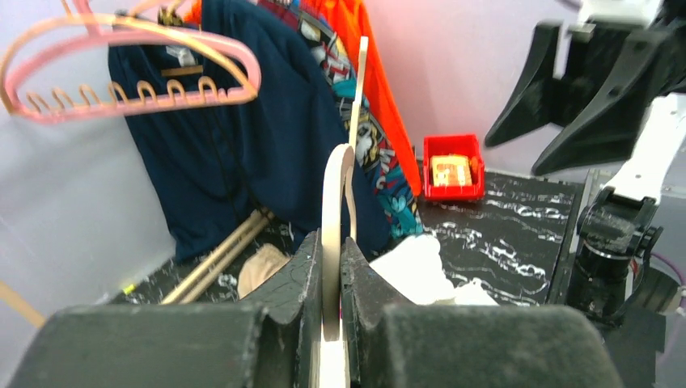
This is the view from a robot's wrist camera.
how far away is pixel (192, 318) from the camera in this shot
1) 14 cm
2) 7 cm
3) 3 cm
3

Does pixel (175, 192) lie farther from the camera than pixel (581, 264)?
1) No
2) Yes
2

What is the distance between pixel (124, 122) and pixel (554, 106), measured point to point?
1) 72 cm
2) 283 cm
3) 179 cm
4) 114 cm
1

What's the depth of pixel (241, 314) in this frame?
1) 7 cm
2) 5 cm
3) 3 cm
3

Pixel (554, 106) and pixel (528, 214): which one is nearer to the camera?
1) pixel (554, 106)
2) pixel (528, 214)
1

